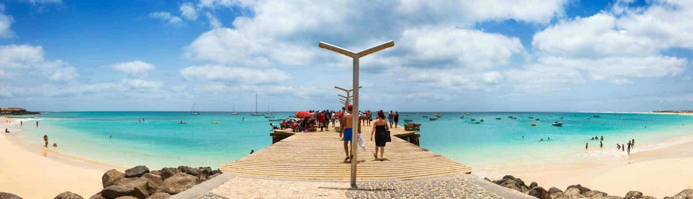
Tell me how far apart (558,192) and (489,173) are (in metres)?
10.2

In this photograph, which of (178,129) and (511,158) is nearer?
(511,158)

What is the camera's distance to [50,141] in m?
34.5

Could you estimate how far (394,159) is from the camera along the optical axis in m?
9.84

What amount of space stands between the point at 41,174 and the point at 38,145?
710 inches

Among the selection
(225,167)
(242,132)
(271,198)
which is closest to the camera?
(271,198)

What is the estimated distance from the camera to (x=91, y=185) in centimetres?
1546

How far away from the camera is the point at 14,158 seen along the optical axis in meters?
21.9

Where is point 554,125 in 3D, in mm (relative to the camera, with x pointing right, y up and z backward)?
(42215, -5231, -70125)

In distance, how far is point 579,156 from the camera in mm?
25141

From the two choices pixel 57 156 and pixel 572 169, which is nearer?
pixel 572 169

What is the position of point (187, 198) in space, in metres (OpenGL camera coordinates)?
(-2.75, -1.71, -5.98)

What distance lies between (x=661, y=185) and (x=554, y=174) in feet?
14.0

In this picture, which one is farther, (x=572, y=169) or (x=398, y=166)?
(x=572, y=169)

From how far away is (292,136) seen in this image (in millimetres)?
16141

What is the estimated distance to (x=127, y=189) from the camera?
754 centimetres

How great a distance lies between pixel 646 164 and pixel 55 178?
106 feet

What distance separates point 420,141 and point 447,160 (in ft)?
85.5

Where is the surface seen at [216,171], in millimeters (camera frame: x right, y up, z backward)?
(-4348, -2398, -11555)

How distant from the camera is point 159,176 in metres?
9.61

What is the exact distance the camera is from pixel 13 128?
51.9 m

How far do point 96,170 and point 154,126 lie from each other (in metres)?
53.1

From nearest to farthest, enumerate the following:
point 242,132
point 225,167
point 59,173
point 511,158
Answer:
point 225,167 < point 59,173 < point 511,158 < point 242,132
